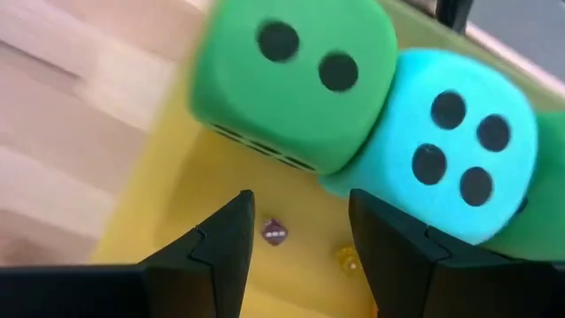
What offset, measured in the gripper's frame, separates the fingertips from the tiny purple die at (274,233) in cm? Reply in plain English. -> 1.5 cm to the left, 5.9 cm down and 6.6 cm forward, relative to the hand.
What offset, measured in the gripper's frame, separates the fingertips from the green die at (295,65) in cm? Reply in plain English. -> 0.5 cm to the left, 5.0 cm up and 2.3 cm forward, relative to the hand.
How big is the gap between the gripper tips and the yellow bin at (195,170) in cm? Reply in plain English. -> 10.1 cm from the fingertips.
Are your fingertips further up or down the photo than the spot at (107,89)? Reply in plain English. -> In the photo, the fingertips appear further down.
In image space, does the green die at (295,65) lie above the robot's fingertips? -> Yes.
